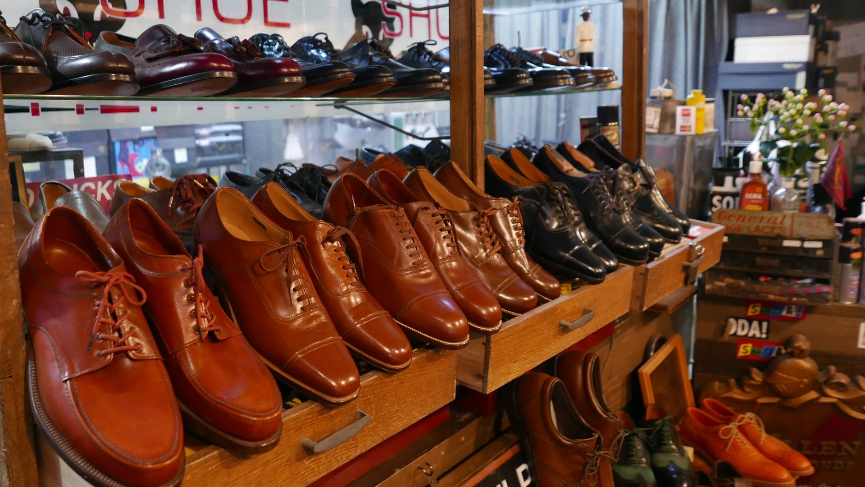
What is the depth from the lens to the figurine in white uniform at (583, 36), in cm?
258.6
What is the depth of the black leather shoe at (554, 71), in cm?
221.7
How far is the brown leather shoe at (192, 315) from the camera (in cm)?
85.8
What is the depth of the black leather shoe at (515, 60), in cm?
208.0
